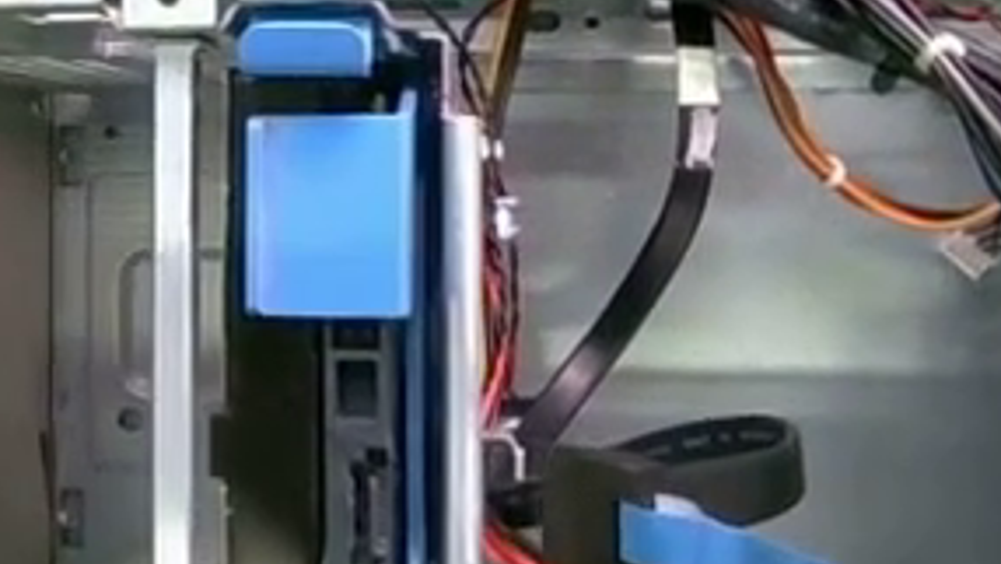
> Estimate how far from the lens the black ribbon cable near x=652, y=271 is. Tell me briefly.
It's about 27.8 centimetres away.
